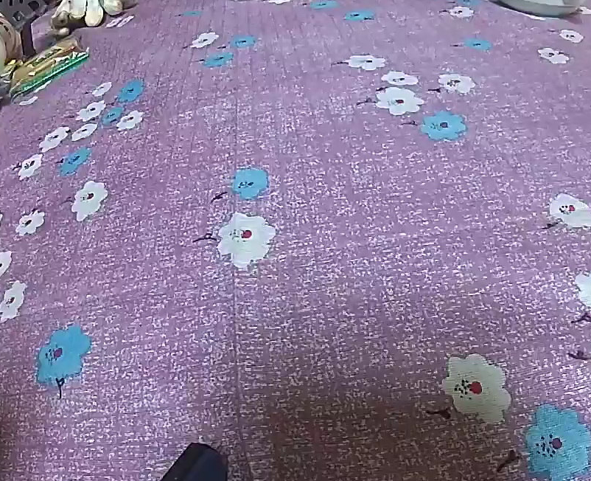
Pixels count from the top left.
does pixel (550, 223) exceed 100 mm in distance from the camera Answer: yes
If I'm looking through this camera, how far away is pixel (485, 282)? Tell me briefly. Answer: From the lens, pixel (485, 282) is about 134 mm away.
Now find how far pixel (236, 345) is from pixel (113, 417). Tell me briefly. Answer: The estimated distance from pixel (236, 345) to pixel (113, 417) is 48 mm.
